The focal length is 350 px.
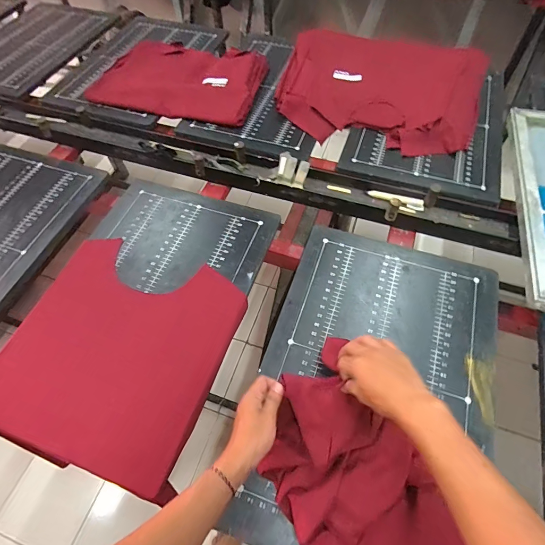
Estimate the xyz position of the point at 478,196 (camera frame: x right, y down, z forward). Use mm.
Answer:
(495, -182, 834)

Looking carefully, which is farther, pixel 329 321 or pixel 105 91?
pixel 105 91

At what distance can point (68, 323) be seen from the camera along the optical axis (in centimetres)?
75.0

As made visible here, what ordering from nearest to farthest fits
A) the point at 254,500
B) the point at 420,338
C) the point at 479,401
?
the point at 254,500
the point at 479,401
the point at 420,338

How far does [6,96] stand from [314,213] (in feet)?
3.781

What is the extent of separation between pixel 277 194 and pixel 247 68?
581mm

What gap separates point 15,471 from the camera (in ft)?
4.647

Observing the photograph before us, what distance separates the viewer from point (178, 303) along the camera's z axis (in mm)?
833

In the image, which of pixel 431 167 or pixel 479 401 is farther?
pixel 431 167

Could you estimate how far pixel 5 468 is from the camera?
1.443 metres

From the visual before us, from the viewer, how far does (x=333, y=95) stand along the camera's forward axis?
1029 millimetres

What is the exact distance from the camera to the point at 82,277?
774 mm

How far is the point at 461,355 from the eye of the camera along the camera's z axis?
0.636 m

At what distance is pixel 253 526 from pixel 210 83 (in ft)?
3.770

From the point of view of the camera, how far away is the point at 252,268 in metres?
0.749

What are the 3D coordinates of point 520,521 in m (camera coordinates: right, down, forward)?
(0.216, 0.217, 0.302)

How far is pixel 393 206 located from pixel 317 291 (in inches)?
10.08

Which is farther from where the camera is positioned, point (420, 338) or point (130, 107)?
point (130, 107)

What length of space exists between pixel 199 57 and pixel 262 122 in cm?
41.3

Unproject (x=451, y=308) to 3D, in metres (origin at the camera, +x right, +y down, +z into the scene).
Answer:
(0.356, 0.071, 0.689)

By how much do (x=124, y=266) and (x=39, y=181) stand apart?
0.426 m

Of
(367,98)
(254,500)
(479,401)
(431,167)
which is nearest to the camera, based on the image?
(254,500)

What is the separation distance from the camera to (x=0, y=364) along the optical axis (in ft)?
2.177
